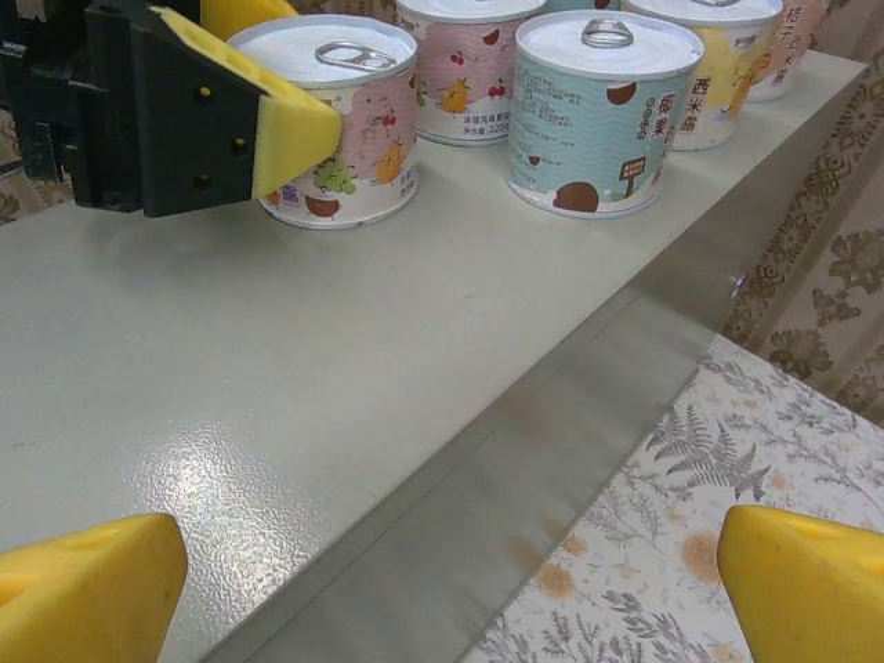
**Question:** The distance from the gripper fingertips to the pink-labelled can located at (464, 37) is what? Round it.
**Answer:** 9 in

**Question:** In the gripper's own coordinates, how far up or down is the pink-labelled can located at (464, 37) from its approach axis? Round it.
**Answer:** up 4 in

